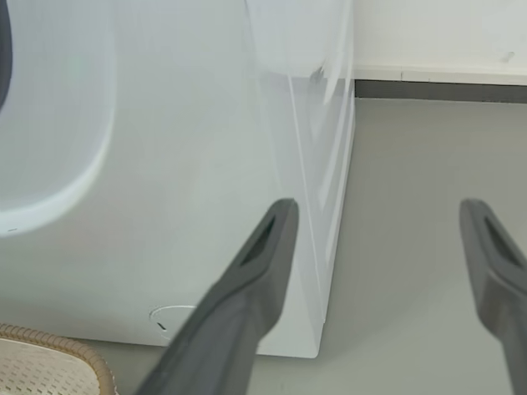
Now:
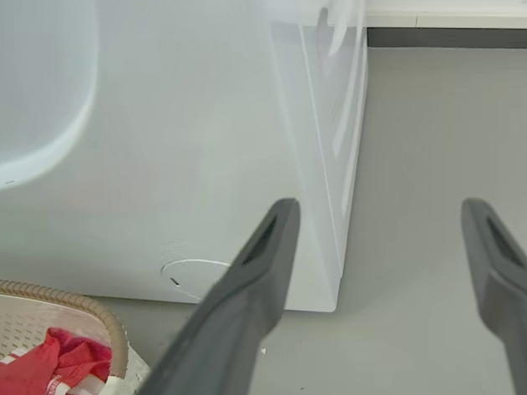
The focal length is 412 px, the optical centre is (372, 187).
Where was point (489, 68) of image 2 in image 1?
[470, 120]
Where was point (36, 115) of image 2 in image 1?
[45, 170]
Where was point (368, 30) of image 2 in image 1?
[356, 82]
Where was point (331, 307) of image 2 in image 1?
[313, 353]
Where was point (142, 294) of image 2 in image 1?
[128, 337]
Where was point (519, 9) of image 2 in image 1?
[497, 67]
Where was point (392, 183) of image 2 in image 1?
[377, 229]
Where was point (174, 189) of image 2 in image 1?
[171, 240]
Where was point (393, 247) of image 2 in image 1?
[376, 293]
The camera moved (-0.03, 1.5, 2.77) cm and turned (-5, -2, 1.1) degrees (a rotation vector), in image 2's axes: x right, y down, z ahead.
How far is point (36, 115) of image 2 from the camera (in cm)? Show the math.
Same point in image 1: (45, 170)
Lens distortion: too large to triangulate
Depth ≈ 28.1 cm
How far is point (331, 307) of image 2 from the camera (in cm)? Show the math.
Same point in image 1: (313, 353)
Lens distortion: small
Without the rotation = (313, 353) rotated by (5, 2, -1.1) degrees = (332, 313)
Parallax in y = 313 - 307 = 6 px, too small to triangulate
Depth ≈ 45.8 cm
